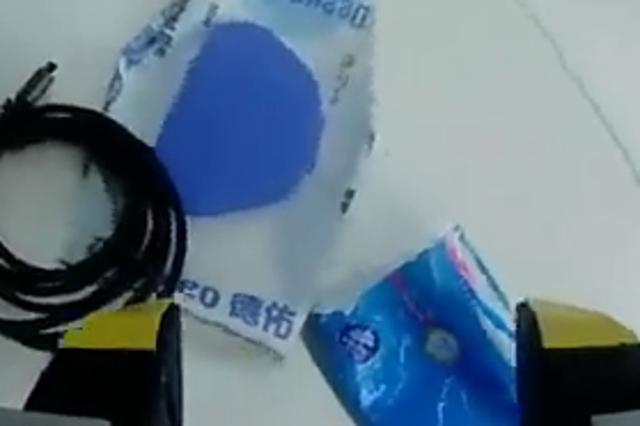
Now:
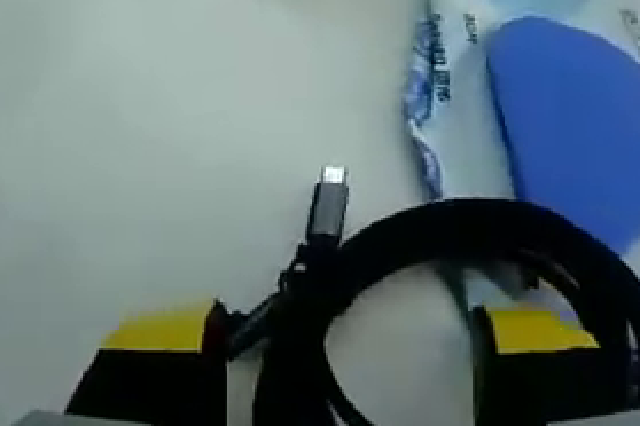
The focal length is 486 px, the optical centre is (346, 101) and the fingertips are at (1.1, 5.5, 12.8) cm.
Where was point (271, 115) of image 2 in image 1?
[52, 15]
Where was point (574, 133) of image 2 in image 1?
[224, 119]
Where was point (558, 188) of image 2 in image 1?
[182, 147]
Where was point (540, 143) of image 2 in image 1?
[194, 113]
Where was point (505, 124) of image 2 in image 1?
[182, 90]
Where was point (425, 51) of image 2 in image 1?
[168, 16]
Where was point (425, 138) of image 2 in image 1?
[125, 73]
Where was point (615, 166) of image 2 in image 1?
[239, 156]
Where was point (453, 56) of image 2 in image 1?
[183, 28]
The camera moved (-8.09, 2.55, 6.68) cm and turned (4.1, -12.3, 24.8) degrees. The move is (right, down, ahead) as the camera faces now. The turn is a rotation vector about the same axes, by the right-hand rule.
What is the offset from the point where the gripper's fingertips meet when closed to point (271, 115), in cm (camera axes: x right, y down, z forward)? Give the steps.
Same point in image 1: (52, 15)
Lens distortion: too large to triangulate
Depth by eye ≈ 18.8 cm
Right of the camera = (x - centre x) * depth / focal length = (271 - 346) * 18.8 / 486 = -2.9 cm
Down from the camera = (y - centre y) * depth / focal length = (115 - 101) * 18.8 / 486 = 0.5 cm
From the fingertips = (right, down, depth) - fingertips = (-2.9, 0.5, 18.8) - (1.1, 5.5, 12.8) = (-4.0, -5.0, 6.0) cm
Would the fingertips close on that exact spot? no
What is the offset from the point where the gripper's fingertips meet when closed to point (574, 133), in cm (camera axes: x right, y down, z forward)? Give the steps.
Same point in image 1: (224, 119)
Lens distortion: too large to triangulate
Depth by eye ≈ 16.2 cm
Right of the camera ≈ 8.3 cm
Down from the camera ≈ 1.2 cm
From the fingertips = (right, down, depth) - fingertips = (8.3, 1.2, 16.2) - (1.1, 5.5, 12.8) = (7.2, -4.3, 3.4) cm
Would the fingertips close on that exact spot? no
